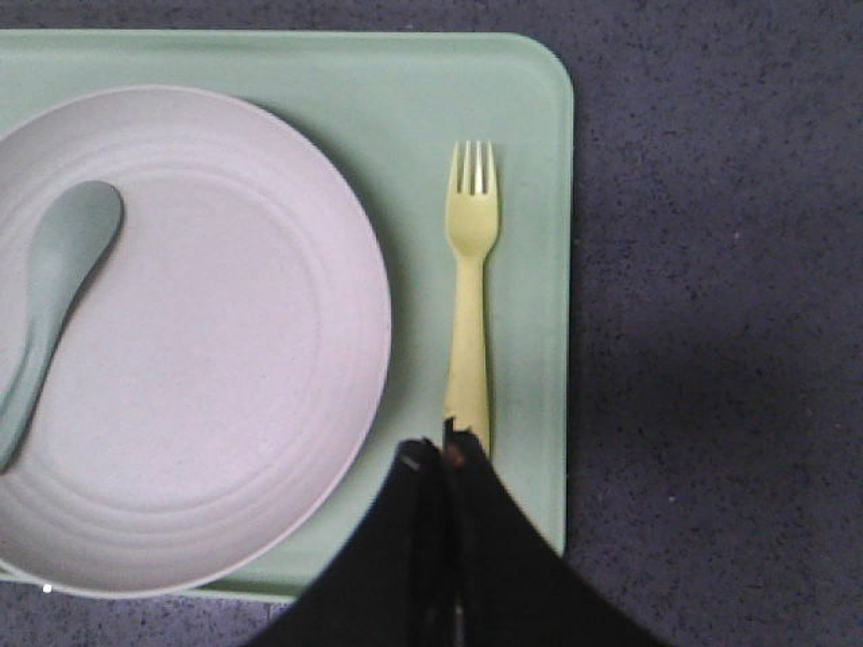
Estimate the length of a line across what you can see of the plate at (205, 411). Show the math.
Real size ≈ 21.7 cm
Edge pixels: (195, 89), (195, 585)
Size in pixels = 585 − 89 = 496 px
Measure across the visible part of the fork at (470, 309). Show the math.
Real size ≈ 13.8 cm
Edge pixels: (470, 429), (472, 142)
Size in pixels = √((472 − 470)² + (429 − 142)²) = 287 px
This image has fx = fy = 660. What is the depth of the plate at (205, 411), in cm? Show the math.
Distance = focal length × real size / size in pixels = 660 × 21.7 / 496 = 28.9 cm
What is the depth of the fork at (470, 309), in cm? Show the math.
Distance = focal length × real size / size in pixels = 660 × 13.8 / 287 = 31.7 cm
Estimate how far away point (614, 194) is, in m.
0.32
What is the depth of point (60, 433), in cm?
31.4
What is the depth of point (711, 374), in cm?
30.0
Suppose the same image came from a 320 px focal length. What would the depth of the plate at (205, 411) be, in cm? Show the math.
Distance = focal length × real size / size in pixels = 320 × 21.7 / 496 = 14.0 cm
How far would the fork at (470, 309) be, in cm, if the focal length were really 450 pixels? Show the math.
Distance = focal length × real size / size in pixels = 450 × 13.8 / 287 = 21.6 cm
